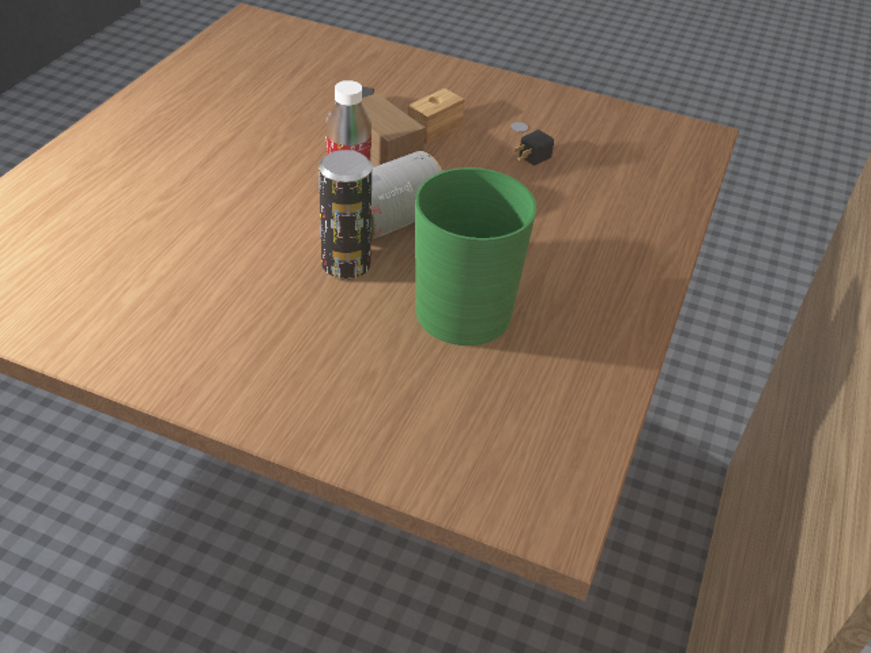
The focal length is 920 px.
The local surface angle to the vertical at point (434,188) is 3 degrees.
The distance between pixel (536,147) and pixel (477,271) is 35.5 centimeters.
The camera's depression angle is 44 degrees.
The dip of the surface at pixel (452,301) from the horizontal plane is 87 degrees.
